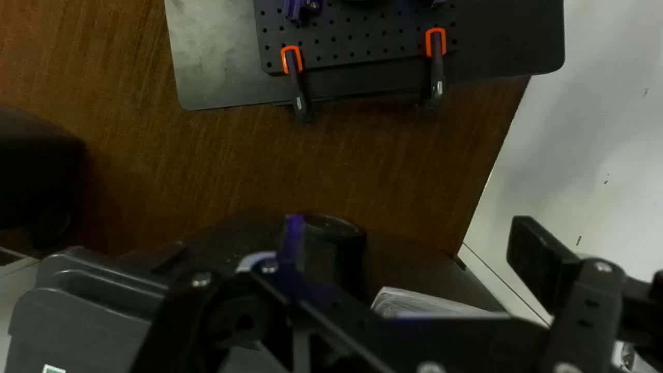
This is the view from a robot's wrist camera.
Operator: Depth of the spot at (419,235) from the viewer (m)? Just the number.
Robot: 1.598
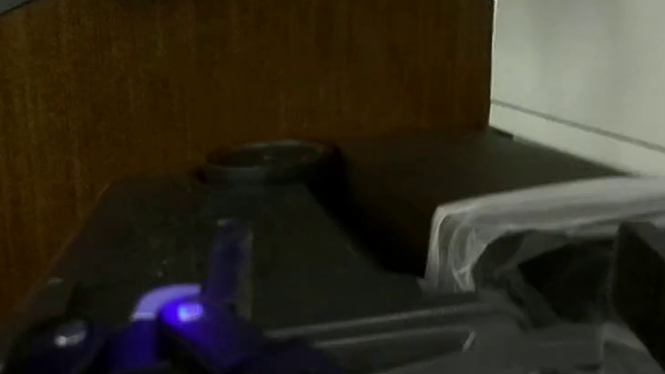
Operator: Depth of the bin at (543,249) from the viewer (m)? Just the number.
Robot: 0.774
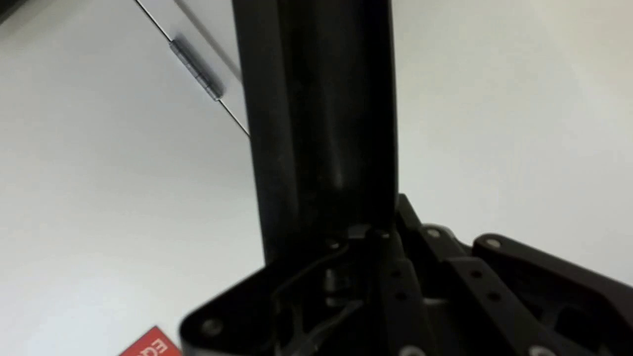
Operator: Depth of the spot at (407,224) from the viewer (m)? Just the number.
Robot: 0.139
